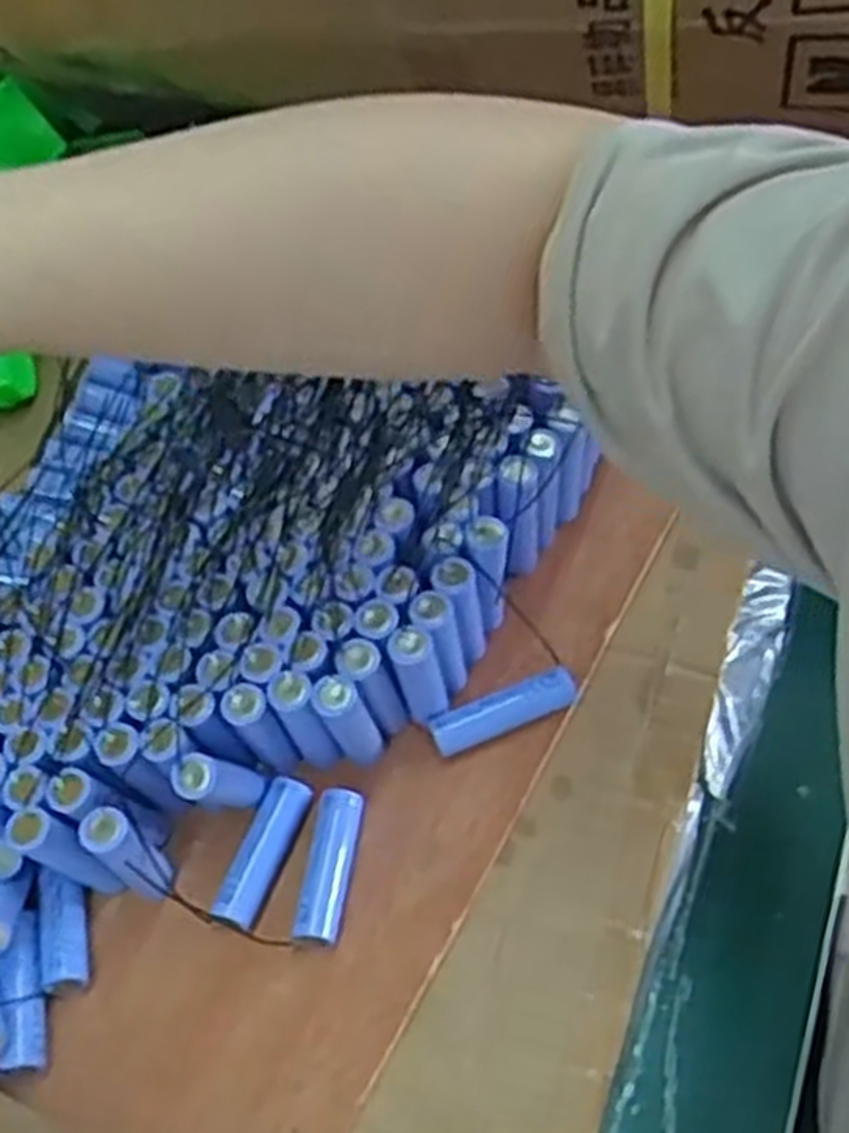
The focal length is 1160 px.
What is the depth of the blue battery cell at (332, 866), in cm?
48.7
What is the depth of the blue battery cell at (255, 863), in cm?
49.2
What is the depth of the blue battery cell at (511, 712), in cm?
51.5
